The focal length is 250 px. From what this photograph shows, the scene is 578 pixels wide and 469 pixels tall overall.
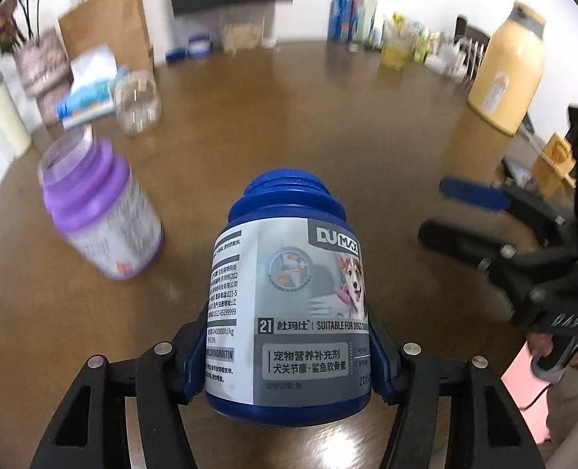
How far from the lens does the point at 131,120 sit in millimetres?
232

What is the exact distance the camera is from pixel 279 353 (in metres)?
0.064

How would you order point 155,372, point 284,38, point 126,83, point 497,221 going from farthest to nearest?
point 284,38 > point 126,83 > point 497,221 > point 155,372

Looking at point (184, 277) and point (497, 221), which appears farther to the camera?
point (497, 221)

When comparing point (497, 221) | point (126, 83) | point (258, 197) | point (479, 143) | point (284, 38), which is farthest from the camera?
point (284, 38)

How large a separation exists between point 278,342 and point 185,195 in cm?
17.4

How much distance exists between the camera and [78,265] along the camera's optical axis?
158 millimetres

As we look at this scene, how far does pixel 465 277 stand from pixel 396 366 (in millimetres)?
148

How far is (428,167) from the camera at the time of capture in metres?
0.235

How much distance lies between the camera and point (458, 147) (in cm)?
26.7

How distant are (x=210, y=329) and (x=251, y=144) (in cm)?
20.5

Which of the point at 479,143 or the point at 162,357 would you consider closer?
the point at 162,357

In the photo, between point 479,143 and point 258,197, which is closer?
point 258,197

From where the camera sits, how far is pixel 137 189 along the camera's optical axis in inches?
5.35

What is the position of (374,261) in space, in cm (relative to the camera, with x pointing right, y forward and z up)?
(6.2, 17.2, -2.0)

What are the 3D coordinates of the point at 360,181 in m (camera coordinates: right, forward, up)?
(0.065, 0.215, 0.048)

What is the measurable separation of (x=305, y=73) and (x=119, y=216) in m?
0.379

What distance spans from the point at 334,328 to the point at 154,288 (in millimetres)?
138

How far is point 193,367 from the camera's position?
2.71 inches

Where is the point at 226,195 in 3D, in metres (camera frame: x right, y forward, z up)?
(-0.052, 0.201, 0.032)

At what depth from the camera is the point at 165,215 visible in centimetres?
18.9

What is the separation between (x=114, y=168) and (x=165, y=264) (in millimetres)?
80

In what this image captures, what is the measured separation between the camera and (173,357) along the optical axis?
69 mm
